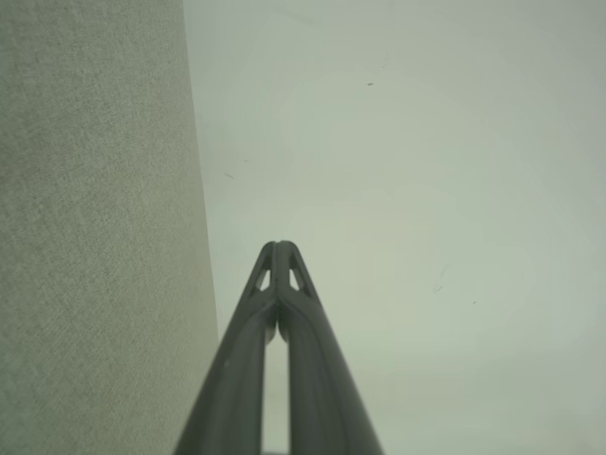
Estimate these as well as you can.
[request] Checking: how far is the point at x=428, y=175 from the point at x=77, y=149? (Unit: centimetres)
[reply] 55.2 centimetres.
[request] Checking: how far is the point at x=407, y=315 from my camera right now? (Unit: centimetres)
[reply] 74.3 centimetres.
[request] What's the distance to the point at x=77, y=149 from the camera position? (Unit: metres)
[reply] 0.124 metres.
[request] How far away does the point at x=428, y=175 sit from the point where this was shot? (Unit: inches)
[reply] 22.4 inches.
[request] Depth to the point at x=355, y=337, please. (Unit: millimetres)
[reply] 781 millimetres.
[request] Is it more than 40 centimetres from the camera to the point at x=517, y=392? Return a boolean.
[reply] True
